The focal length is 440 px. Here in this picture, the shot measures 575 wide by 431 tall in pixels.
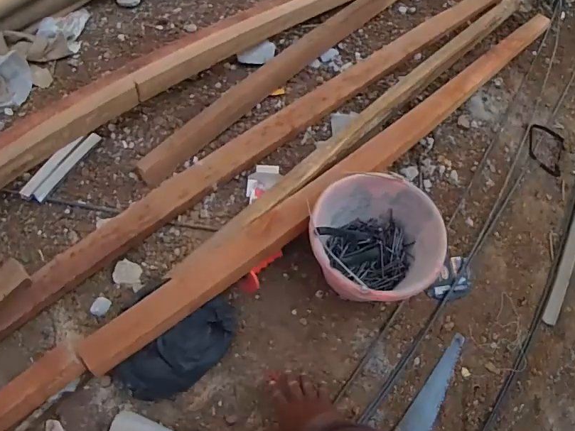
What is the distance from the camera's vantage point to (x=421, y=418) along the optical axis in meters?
0.745

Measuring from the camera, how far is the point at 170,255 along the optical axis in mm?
859

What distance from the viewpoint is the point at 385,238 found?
2.785 feet

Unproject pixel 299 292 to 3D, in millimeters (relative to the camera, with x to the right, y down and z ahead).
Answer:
(24, 151, 849)

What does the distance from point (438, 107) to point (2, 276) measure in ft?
3.494

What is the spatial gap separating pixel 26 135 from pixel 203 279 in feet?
1.454

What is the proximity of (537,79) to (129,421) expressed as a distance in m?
1.485

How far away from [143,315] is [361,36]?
0.970 meters

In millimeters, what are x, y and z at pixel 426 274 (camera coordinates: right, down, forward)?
(241, 103, 731)

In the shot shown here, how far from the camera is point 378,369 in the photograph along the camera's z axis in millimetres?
788

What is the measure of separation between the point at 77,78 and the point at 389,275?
946 millimetres

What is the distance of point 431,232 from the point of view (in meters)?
0.774

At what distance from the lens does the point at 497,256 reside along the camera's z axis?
932 mm

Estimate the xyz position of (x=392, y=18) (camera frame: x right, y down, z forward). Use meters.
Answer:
(0.332, -0.610, 1.237)

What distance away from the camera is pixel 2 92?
988mm

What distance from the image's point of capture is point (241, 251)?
0.767 m

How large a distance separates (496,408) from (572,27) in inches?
61.54

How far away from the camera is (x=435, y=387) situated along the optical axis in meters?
0.783
